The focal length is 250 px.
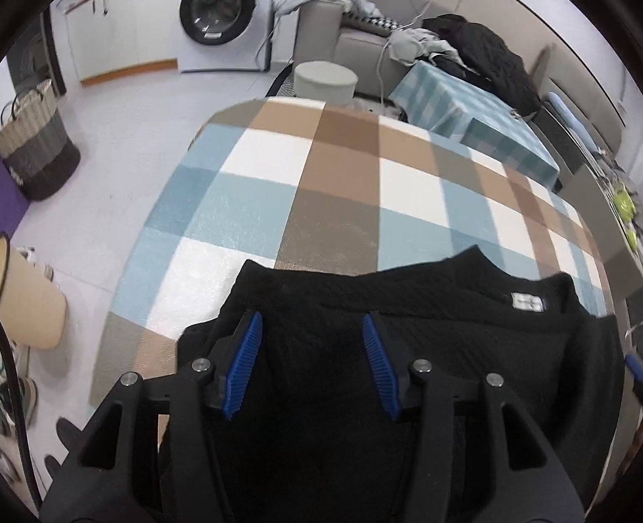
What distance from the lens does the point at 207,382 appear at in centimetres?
6.9

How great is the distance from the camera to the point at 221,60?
3.999ft

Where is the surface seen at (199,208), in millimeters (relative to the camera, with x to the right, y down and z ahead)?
(-95, -41, 180)

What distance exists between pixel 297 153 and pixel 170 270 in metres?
0.153

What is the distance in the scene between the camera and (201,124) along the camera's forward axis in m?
1.003

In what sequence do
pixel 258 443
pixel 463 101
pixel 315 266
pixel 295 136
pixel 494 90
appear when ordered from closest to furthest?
pixel 258 443
pixel 315 266
pixel 295 136
pixel 463 101
pixel 494 90

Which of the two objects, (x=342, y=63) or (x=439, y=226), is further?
(x=342, y=63)

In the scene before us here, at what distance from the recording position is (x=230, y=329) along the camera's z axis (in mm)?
132

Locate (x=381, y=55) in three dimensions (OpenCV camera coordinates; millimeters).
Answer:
(349, -1123, 1035)

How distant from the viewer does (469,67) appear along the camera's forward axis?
3.300 ft

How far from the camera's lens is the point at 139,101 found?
1070mm

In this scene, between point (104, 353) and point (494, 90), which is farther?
point (494, 90)

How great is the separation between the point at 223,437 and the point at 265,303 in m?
0.081

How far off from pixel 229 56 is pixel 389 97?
3.542 ft

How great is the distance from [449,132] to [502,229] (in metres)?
0.739

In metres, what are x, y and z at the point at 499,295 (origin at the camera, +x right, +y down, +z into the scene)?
(0.152, 0.030, 0.178)

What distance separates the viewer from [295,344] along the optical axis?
0.135m

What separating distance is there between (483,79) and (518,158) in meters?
0.719

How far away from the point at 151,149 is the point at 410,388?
1263 millimetres

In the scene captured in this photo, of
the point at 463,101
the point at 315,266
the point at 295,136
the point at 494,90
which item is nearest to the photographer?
the point at 315,266

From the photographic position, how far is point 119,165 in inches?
32.18

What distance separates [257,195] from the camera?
194 millimetres

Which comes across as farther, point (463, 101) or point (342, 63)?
point (342, 63)
